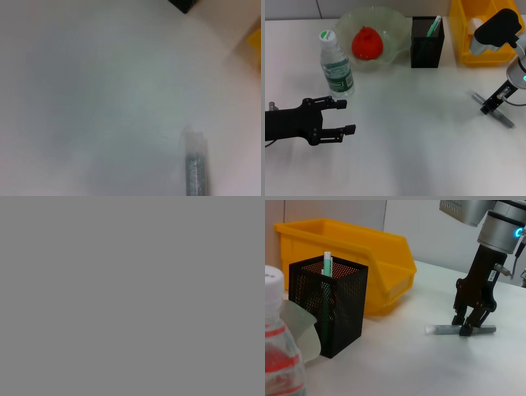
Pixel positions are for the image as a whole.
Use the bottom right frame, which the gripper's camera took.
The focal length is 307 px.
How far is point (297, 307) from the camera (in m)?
0.39
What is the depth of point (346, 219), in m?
0.73
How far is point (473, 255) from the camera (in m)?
0.89
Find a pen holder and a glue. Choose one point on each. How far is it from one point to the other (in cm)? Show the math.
Pen holder: pixel (336, 304), depth ≈ 37.1 cm
Glue: pixel (440, 330), depth ≈ 49.5 cm
Gap in the image plane ≈ 14.2 cm
Depth gap = 49.5 - 37.1 = 12.4 cm
Distance = √(gap in the image plane² + depth gap²) = √(14.2² + 12.4²) = 18.9 cm
